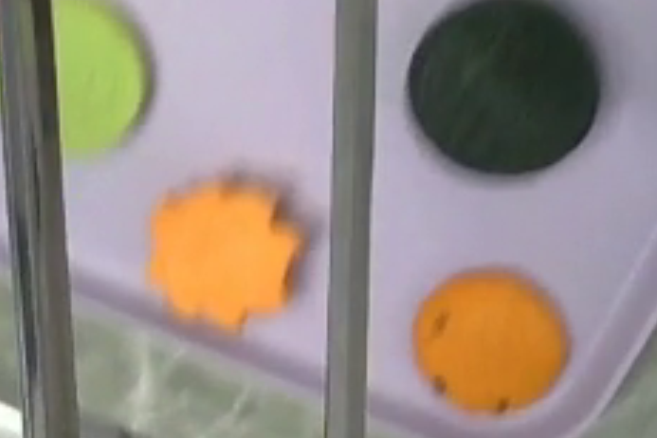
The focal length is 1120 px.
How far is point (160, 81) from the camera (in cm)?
29.9
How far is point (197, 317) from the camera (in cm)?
32.0
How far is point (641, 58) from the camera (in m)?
0.268
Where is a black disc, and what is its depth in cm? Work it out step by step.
Position in the image: (507, 69)
Opposite edges: (420, 129), (591, 44)
Span in the image = sqrt((591 - 420)**2 + (129 - 44)**2) = 191 px
Real span ~ 4.4 cm
Depth = focal length * real span / span in the image = 1120 * 4.4 / 191 = 25.8 cm
